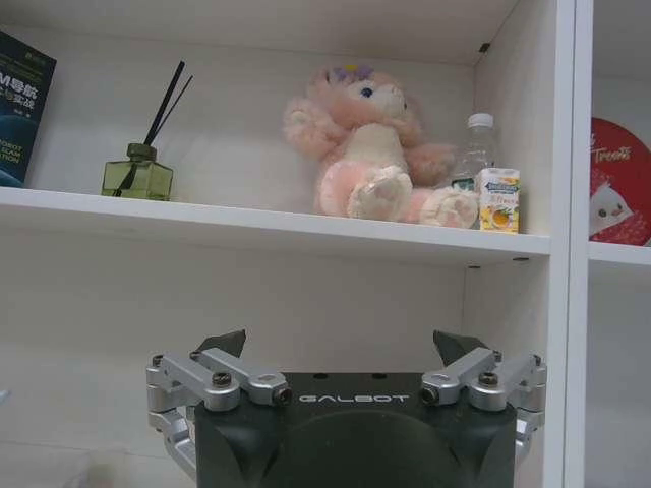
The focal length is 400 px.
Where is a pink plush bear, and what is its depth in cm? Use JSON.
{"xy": [356, 124], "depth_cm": 52.0}
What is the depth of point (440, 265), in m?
0.57
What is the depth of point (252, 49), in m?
0.64
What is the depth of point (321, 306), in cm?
60.0
